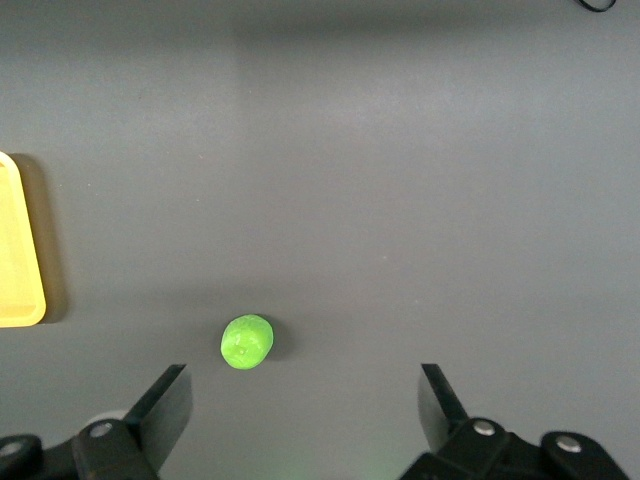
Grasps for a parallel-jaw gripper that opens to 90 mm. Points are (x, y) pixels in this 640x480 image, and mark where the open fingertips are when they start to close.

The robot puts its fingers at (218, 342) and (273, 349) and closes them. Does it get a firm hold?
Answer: Yes

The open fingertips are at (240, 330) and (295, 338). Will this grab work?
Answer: No

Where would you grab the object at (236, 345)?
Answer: [[218, 330], [274, 354]]

